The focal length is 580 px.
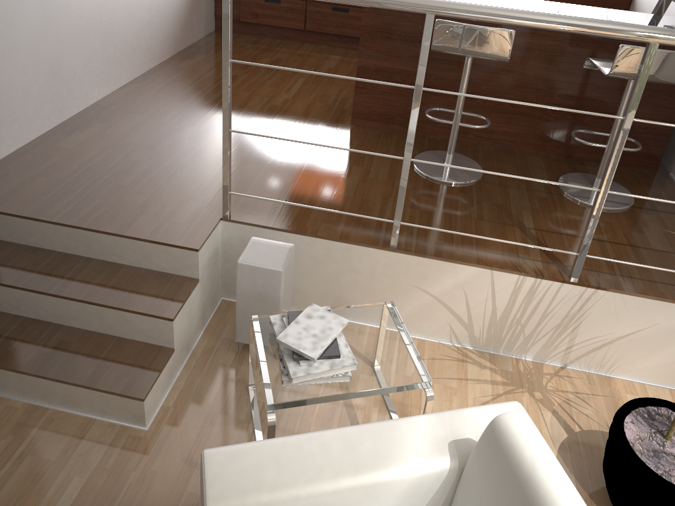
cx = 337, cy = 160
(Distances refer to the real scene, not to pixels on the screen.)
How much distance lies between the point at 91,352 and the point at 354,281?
110 centimetres

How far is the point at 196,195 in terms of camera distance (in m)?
2.72

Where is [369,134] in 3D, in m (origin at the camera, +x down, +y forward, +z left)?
(-0.16, 3.53, -0.20)

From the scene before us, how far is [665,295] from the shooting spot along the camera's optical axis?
7.70 ft

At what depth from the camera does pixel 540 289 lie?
7.93 ft

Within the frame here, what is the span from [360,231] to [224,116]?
78cm

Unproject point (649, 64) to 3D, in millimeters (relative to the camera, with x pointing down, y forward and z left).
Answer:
(-327, 1972, -1066)

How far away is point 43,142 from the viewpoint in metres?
3.05

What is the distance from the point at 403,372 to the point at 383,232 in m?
0.75

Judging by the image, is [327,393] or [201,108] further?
[201,108]

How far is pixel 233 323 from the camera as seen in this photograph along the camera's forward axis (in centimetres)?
262

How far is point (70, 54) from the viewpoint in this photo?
10.7 feet

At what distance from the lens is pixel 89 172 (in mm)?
2818

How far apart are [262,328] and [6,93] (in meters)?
1.81

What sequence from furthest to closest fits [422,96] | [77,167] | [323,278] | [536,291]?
1. [422,96]
2. [77,167]
3. [323,278]
4. [536,291]

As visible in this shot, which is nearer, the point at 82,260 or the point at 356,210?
the point at 82,260

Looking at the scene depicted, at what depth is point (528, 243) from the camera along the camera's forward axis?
2.60 meters

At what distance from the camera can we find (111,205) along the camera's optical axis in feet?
8.44

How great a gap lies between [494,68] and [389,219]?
123 centimetres

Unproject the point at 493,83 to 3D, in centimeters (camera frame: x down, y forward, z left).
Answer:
(-45, 337, -91)

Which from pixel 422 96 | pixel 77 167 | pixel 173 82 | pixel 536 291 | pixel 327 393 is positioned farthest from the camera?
pixel 173 82

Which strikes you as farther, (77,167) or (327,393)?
(77,167)

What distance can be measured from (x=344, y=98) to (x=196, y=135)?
1175 millimetres
